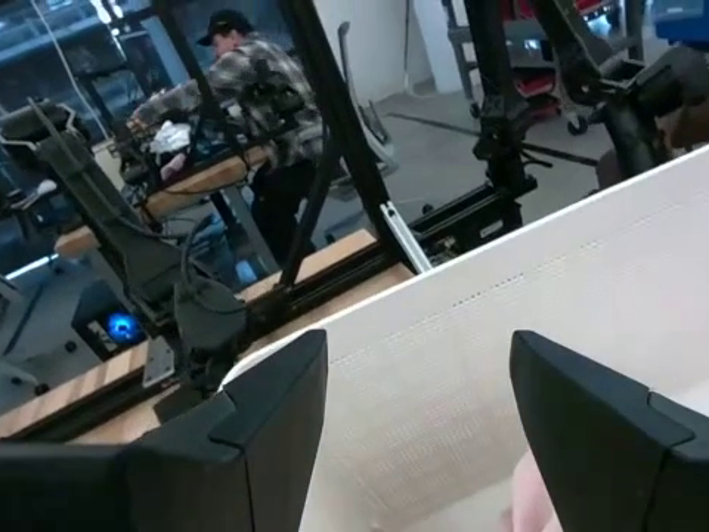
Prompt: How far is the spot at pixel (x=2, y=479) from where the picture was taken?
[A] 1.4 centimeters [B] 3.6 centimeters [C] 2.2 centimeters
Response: B

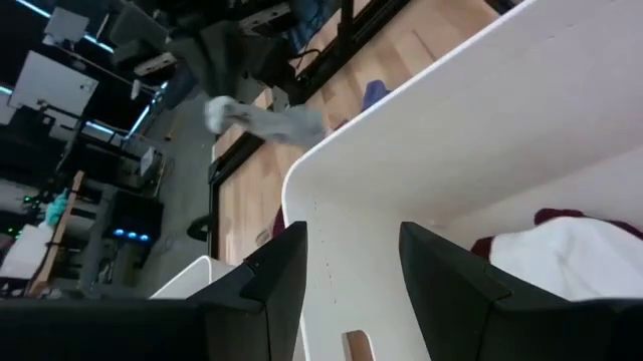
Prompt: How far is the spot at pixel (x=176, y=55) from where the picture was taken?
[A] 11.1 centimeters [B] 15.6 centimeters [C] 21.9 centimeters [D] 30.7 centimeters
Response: D

